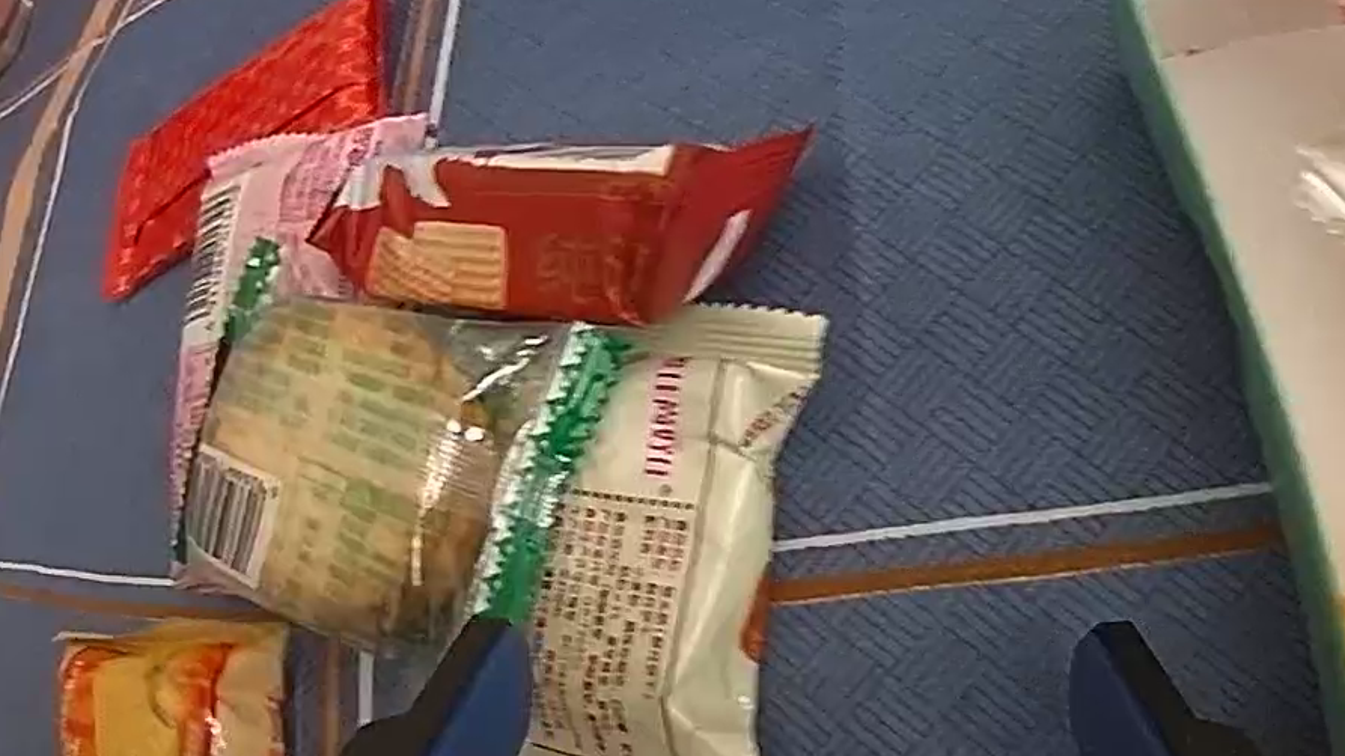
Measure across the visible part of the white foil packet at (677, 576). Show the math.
Actual span ~ 3.3 cm
Edges: (548, 563), (761, 585)
Span in pixels = sqrt((761 - 548)**2 + (585 - 563)**2) = 214 px
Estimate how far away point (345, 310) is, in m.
0.13
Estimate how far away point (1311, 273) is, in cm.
13.2
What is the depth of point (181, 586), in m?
0.18
